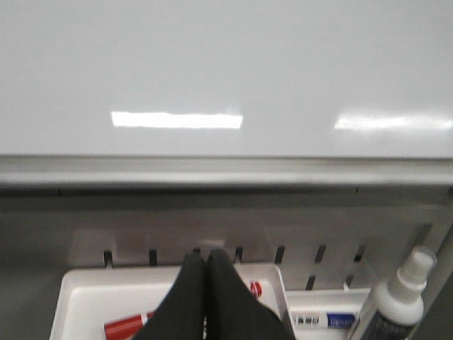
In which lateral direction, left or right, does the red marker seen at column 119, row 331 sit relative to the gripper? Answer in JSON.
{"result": "left"}
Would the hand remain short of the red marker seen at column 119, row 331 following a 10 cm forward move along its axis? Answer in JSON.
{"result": true}
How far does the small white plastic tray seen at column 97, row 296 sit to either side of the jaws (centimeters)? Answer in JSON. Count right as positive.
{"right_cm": -9.8}
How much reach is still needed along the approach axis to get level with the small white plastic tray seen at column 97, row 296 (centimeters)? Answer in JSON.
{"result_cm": 19.0}
